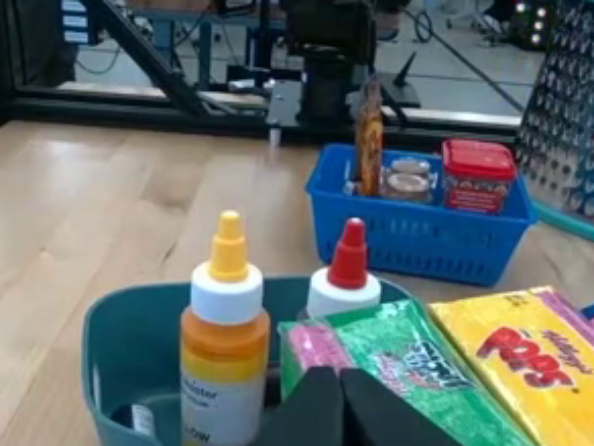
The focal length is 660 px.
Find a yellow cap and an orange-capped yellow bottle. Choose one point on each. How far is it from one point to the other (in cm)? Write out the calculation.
Yellow cap: at (230, 241), depth ≈ 24.3 cm
Orange-capped yellow bottle: at (226, 318), depth ≈ 24.9 cm
Difference across the image ≈ 2.9 cm
Depth difference = 24.9 − 24.3 = 0.6 cm
Total distance = √(difference across the image² + depth difference²) = √(2.9² + 0.6²) = 3.0 cm
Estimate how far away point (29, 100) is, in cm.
73.3
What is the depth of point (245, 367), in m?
0.258
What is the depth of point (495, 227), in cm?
43.0
